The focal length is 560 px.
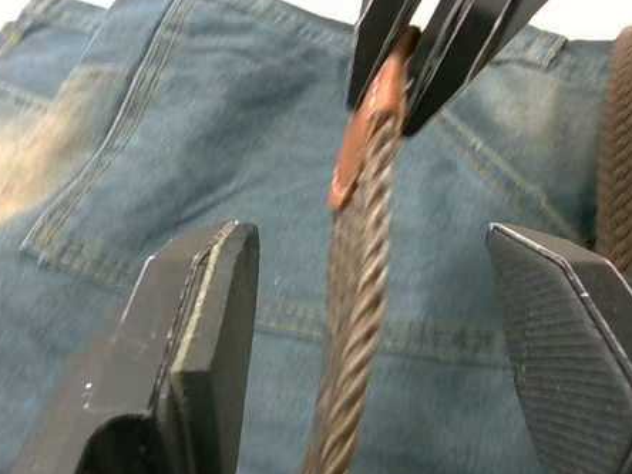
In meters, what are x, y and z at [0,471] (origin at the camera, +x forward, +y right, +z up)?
(0.182, -0.099, -0.074)

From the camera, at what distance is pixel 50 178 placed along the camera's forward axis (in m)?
0.26

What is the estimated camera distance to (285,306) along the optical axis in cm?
20.5

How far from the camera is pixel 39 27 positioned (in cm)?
36.8

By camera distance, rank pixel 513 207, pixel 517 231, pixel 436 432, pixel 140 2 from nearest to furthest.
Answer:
pixel 517 231
pixel 436 432
pixel 513 207
pixel 140 2

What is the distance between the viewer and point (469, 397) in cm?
16.5

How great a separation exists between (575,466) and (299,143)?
20.0cm

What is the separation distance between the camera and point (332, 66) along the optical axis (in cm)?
27.4

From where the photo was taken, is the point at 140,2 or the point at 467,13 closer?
the point at 467,13

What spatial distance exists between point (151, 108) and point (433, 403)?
17.8cm

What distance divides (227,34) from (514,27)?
0.20 metres

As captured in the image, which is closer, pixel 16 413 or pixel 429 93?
pixel 429 93

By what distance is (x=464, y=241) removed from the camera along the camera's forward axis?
0.20 meters

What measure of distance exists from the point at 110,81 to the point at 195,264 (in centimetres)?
24.1

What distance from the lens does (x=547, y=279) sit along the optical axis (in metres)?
0.08

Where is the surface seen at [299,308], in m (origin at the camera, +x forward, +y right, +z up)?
(0.203, -0.006, -0.025)

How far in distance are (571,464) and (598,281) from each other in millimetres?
23

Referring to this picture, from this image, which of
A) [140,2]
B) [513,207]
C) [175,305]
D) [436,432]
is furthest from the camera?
[140,2]

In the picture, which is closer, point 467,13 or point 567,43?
point 467,13

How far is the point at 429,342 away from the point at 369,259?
10.6 centimetres

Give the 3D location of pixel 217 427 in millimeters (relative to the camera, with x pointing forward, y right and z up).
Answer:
(63, -11, -21)

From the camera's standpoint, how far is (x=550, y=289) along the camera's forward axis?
0.07 m

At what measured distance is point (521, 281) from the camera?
0.282 ft
